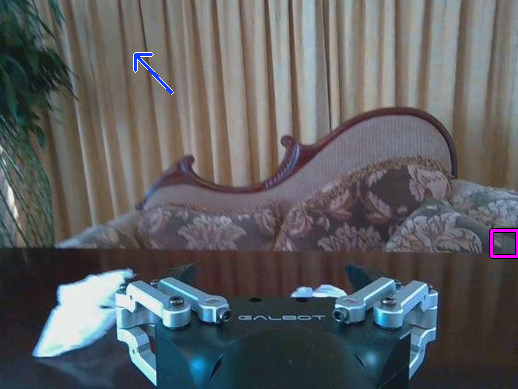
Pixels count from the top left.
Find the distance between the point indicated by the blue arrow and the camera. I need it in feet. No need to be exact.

7 feet

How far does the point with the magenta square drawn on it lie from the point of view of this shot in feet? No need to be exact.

3 feet

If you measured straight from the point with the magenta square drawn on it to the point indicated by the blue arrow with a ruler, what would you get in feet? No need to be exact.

8 feet

